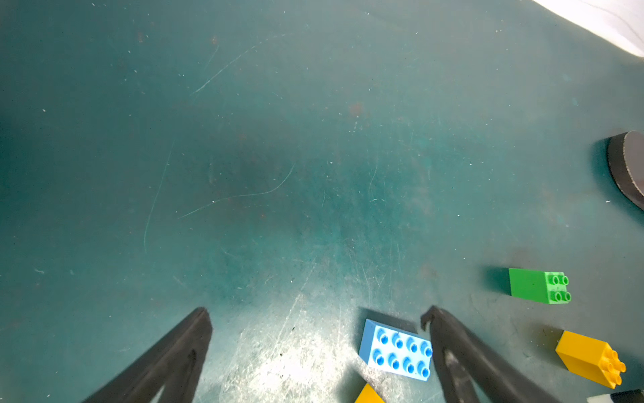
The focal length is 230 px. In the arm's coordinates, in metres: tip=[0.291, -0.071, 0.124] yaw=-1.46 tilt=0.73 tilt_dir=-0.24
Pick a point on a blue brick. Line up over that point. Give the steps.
Blue brick: pixel (396, 348)
Going straight down, the gripper lands at: (281, 284)
Error right in the image ≈ 0.100 m
Error up in the image ≈ -0.052 m
Image right, in the arm's axes = (cos(yaw), sin(yaw)) = (cos(-1.46), sin(-1.46)) = (0.111, -0.994)
Image up, in the arm's axes = (-sin(yaw), cos(yaw)) = (0.994, 0.111)
Move = error right × image right + error up × image up = 0.100 × (0.111, -0.994) + (-0.052) × (0.994, 0.111) = (-0.041, -0.105) m
New position = tip + move = (0.291, -0.071) + (-0.041, -0.105) = (0.250, -0.176) m
Distance to move = √((-0.041)² + (-0.105)²) = 0.113 m
Already lined up (within 0.02 m)? 0.113 ≥ 0.02, so no
